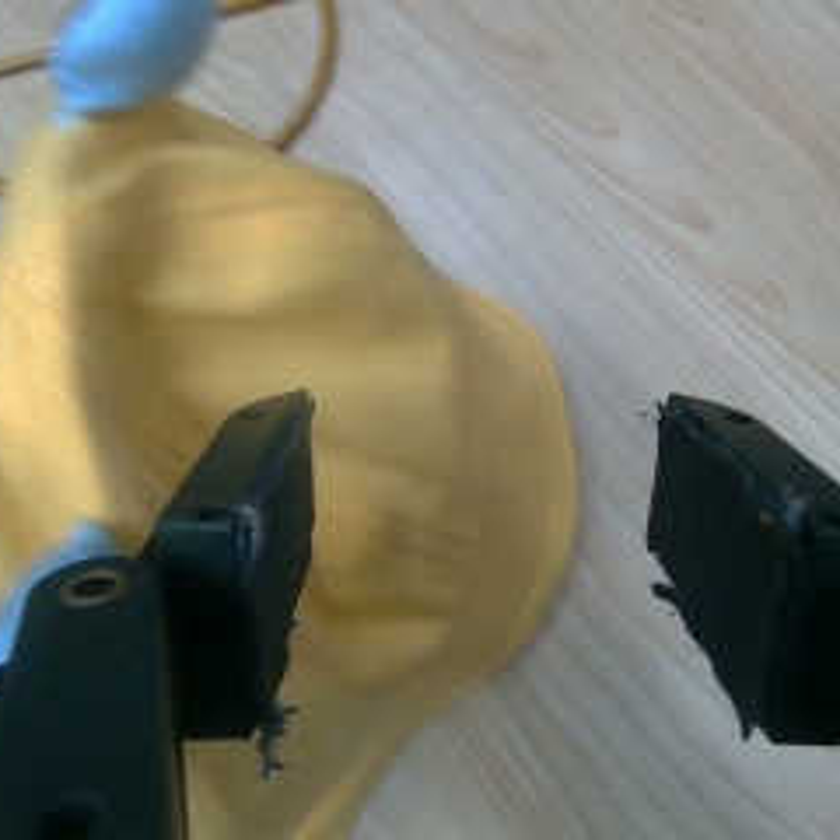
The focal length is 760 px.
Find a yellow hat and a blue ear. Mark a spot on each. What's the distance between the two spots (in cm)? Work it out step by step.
Yellow hat: pixel (201, 278), depth ≈ 13.0 cm
Blue ear: pixel (127, 47), depth ≈ 13.2 cm
Difference across the image ≈ 4.3 cm
Depth difference = 13.2 − 13.0 = 0.2 cm
Distance = √(difference across the image² + depth difference²) = √(4.3² + 0.2²) = 4.3 cm
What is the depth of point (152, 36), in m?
0.133
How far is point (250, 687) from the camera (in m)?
0.075
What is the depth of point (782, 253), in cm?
27.1
